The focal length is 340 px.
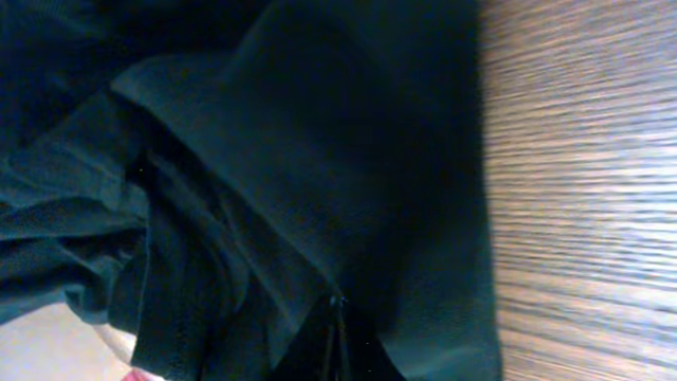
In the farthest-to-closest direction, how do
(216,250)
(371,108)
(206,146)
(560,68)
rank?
(216,250) > (206,146) > (371,108) > (560,68)

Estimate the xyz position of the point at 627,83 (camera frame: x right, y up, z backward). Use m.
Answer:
(0.059, 0.021, -0.068)

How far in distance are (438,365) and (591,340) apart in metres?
0.05

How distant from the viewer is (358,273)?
107mm

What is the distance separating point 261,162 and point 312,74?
1.27 inches

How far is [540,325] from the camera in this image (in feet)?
0.36

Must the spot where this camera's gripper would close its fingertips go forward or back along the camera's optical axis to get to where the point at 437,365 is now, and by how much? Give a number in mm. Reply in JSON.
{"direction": "forward", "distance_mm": 28}

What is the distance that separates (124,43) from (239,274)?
92 millimetres

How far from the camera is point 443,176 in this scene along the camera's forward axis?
0.10m

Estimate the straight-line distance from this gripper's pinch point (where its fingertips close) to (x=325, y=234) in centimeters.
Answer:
2.4

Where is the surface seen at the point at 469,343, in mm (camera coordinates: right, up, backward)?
(47, -54, -120)

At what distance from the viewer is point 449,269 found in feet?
0.35

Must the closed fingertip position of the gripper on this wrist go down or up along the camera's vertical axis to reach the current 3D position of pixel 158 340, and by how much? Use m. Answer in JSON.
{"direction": "down", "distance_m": 0.026}

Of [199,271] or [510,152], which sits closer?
[510,152]

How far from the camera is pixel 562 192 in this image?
8.5 cm

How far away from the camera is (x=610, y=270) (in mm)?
88

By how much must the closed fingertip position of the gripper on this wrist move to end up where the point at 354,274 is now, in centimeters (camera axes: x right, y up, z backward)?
(0.6, 0.8, -1.3)

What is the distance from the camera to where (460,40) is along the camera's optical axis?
7.9cm

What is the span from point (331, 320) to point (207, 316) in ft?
0.27

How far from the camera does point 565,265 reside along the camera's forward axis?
9.5cm

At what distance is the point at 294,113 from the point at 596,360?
11.8 centimetres

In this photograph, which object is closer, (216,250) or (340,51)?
(340,51)

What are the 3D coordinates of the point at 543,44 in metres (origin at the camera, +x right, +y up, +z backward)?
(0.044, 0.031, -0.073)

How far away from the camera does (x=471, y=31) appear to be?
7.7 centimetres

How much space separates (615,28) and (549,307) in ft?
0.26

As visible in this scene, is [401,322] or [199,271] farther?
[199,271]

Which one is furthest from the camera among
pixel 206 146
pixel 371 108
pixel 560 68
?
pixel 206 146
